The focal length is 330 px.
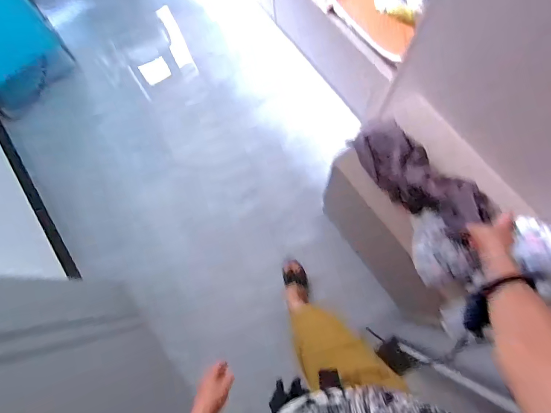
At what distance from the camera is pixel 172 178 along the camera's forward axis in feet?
5.326

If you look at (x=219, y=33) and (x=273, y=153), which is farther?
(x=219, y=33)

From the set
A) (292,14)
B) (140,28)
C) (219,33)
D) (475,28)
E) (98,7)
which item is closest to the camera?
(475,28)

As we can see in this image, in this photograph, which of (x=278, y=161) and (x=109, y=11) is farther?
(x=109, y=11)

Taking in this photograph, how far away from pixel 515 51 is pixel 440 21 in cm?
20.5

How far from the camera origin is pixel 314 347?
2.679ft

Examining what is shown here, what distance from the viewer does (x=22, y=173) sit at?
157.7cm

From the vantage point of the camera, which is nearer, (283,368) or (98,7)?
(283,368)

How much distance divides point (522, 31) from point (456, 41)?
0.160 meters

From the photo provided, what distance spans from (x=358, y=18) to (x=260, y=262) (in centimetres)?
109.4

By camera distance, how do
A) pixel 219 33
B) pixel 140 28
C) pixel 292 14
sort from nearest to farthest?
pixel 292 14
pixel 219 33
pixel 140 28

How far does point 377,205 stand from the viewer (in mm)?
908

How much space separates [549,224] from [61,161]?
1891mm

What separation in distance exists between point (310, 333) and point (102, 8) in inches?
89.43

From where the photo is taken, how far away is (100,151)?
160.6cm

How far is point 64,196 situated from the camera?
1535 millimetres

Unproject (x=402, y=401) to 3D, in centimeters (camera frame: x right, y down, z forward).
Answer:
(11.3, 17.5, 29.7)

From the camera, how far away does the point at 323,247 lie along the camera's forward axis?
1.527 m

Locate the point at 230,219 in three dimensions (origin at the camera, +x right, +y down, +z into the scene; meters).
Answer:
(-0.228, 0.068, 1.638)

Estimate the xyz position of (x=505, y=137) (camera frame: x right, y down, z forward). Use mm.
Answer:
(562, -168, 817)

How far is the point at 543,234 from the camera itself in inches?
29.14

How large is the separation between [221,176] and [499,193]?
1140 mm

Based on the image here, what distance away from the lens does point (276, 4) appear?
1514 millimetres
